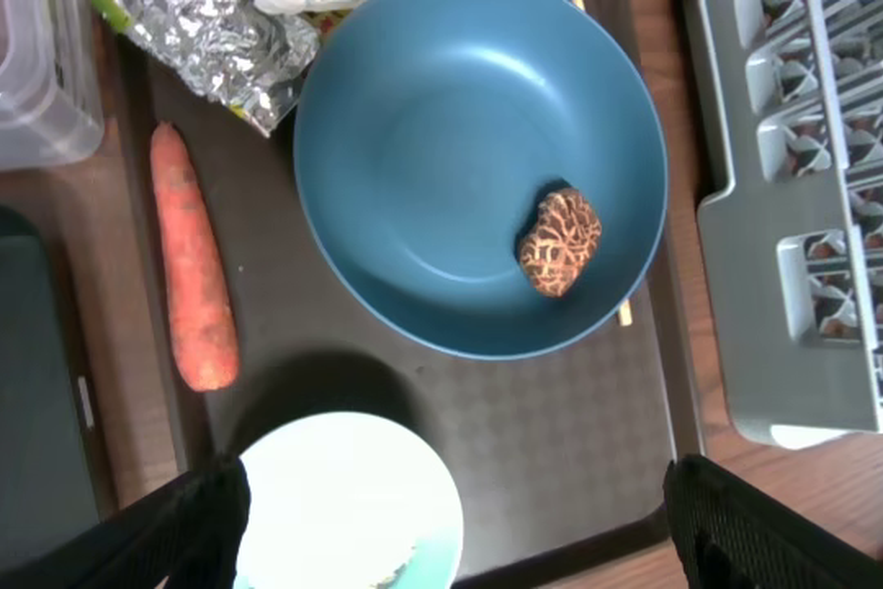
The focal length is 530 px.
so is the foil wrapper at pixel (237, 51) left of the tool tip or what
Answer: Yes
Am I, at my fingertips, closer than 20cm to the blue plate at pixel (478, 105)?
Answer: No
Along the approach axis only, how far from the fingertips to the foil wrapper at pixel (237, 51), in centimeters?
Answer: 22.3
